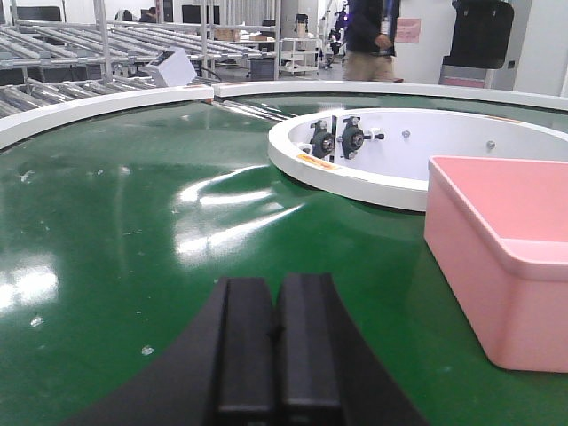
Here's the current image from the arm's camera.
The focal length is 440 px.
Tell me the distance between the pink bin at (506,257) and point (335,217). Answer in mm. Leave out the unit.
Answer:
288
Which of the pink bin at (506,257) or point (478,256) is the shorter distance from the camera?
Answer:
pink bin at (506,257)
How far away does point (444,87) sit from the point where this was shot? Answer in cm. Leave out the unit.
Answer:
156.2
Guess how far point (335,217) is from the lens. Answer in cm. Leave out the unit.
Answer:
58.5
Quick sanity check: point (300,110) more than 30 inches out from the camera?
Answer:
Yes.
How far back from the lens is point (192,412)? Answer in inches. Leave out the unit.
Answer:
2.7
